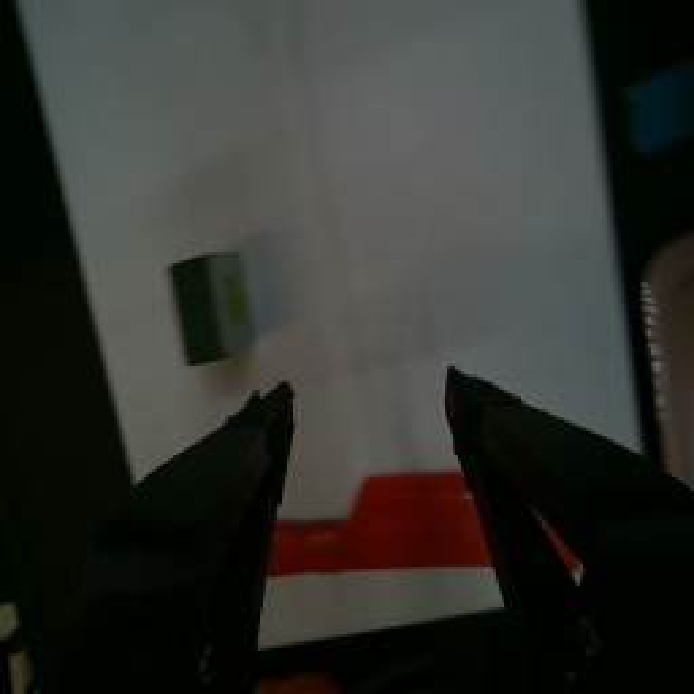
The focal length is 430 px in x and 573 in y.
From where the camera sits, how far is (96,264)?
0.234 meters

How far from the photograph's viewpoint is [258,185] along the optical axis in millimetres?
219

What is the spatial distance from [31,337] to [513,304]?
0.268 meters

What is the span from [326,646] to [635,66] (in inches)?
10.64

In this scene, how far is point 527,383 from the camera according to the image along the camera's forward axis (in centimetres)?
21.2

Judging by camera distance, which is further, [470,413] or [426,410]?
[426,410]

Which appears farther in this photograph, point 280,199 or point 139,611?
point 280,199

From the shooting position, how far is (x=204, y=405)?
23.4 cm

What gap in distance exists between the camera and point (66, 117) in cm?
23.0

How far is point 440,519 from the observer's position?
8.77 inches

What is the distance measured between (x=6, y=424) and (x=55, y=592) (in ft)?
0.270

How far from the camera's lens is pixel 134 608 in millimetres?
70

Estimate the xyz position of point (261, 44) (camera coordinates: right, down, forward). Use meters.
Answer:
(-0.044, -0.113, 0.213)

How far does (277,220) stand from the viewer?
0.718ft

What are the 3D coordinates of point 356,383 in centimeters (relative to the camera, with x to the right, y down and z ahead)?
(0.4, 1.5, 22.3)

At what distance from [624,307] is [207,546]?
0.678 ft

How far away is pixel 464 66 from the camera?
0.661 ft

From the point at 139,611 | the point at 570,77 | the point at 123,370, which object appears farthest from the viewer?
the point at 123,370

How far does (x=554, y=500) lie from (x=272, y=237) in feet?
0.562

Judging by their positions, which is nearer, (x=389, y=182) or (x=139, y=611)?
(x=139, y=611)

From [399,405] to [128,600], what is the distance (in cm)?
16.4

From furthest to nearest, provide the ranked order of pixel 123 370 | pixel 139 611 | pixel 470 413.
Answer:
1. pixel 123 370
2. pixel 470 413
3. pixel 139 611

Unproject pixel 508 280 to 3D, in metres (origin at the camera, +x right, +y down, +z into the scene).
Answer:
(0.078, -0.024, 0.208)
